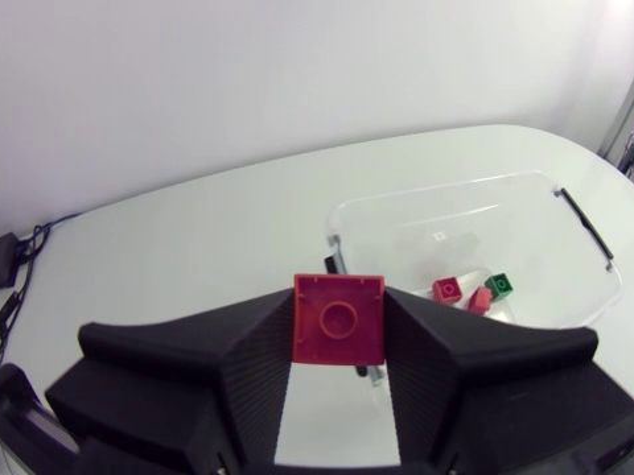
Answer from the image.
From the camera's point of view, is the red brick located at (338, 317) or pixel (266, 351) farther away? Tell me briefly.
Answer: The farther one is the red brick located at (338, 317).
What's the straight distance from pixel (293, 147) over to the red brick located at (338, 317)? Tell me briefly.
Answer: It comes to 52.4 cm.
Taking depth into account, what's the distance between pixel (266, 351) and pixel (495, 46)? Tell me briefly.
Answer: Approximately 73.3 cm.
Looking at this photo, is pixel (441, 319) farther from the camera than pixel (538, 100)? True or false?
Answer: False.
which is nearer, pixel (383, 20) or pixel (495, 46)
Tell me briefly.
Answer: Pixel (383, 20) is closer to the camera.
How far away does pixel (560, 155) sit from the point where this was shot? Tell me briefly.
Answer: Roughly 58.8 cm.
